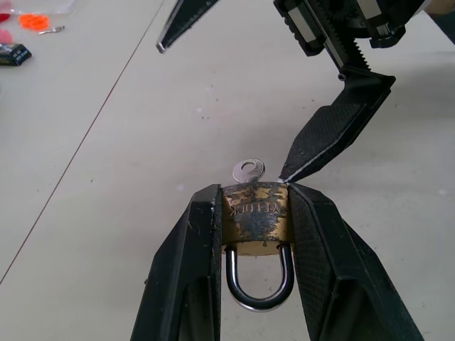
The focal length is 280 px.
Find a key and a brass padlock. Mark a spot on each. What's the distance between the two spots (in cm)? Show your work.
Key: at (249, 171), depth ≈ 10.7 cm
Brass padlock: at (254, 217), depth ≈ 9.0 cm
Offset across the image ≈ 1.5 cm
Depth offset = 10.7 - 9.0 = 1.7 cm
Distance = sqrt(offset across the image^2 + depth offset^2) = sqrt(1.5^2 + 1.7^2) = 2.3 cm
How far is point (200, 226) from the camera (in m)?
0.071
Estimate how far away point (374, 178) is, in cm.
19.7
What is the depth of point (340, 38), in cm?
13.0
